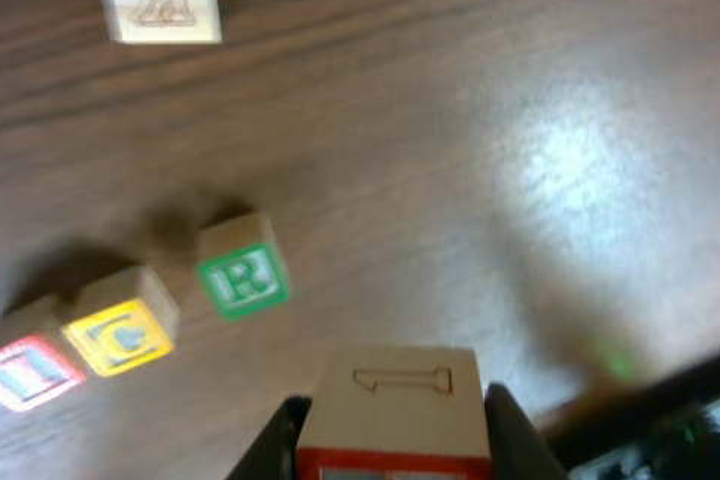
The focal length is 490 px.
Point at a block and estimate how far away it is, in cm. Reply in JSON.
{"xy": [392, 450], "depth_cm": 7.7}
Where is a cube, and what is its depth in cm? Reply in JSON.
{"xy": [243, 278], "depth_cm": 19.5}
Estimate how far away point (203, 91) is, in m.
0.187
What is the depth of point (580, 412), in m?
0.358
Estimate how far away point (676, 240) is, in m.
0.299
